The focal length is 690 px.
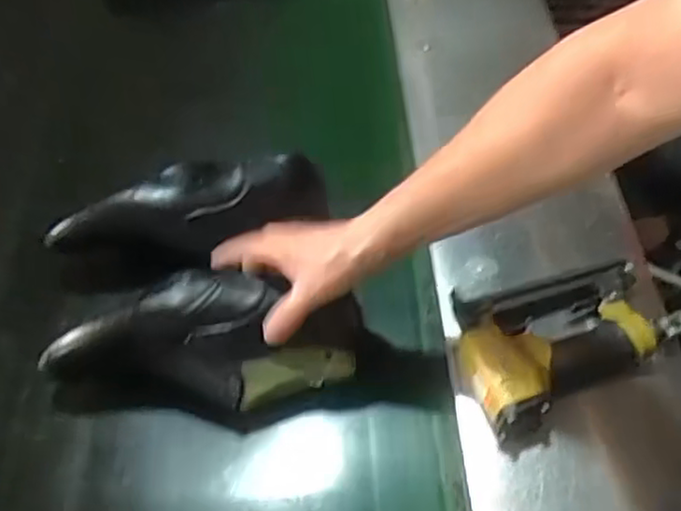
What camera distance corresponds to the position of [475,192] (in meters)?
0.49

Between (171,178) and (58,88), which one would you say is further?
(58,88)

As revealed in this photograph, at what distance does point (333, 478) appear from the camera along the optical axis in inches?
24.13

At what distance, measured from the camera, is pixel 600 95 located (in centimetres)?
41.8

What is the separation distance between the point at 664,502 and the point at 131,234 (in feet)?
1.85

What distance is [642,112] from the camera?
41.0 cm

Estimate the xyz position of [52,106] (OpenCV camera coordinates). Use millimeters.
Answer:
(-588, -303, 1423)

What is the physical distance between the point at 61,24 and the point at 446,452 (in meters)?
1.12

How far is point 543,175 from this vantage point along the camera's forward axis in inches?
18.37

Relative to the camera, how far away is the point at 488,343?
1.973ft

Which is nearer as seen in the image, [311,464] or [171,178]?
[311,464]

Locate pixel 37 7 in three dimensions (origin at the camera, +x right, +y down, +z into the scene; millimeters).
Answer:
(-561, -458, 1296)

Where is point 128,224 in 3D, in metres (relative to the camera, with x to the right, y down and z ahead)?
(-0.211, -0.030, 0.690)

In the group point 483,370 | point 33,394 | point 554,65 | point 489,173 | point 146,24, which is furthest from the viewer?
point 146,24

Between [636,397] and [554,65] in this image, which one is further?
[636,397]

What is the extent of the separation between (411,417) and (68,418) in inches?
12.55

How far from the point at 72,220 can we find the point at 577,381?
51.7 cm

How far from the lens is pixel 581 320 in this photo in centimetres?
66.8

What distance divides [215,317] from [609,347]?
358 millimetres

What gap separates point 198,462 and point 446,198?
32.7 cm

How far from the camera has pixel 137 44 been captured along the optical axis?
4.316ft

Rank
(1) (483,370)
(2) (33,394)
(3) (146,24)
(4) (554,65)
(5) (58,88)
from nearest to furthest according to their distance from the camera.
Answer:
(4) (554,65), (1) (483,370), (2) (33,394), (3) (146,24), (5) (58,88)

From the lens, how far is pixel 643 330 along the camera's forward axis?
62.8 centimetres
